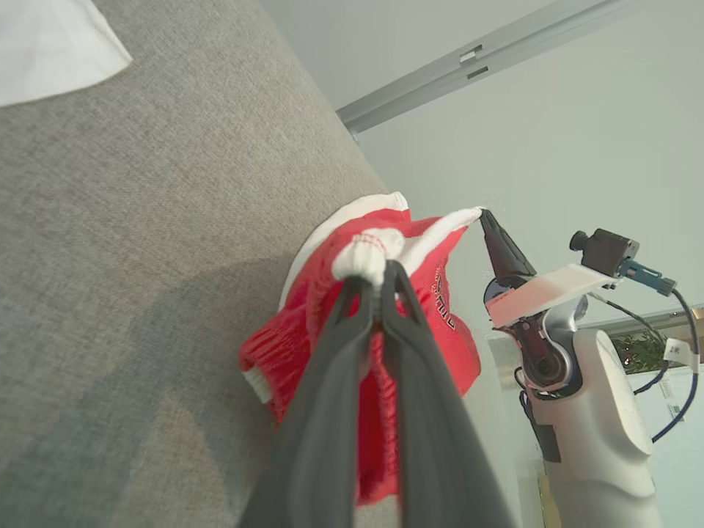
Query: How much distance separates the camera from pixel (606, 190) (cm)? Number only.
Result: 73.6
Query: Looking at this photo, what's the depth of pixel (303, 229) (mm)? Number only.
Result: 215
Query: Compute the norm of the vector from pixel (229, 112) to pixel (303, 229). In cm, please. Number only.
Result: 7.4
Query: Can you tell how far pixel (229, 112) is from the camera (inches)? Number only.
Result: 7.3
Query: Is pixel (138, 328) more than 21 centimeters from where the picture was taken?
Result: no
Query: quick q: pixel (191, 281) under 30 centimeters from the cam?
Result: yes
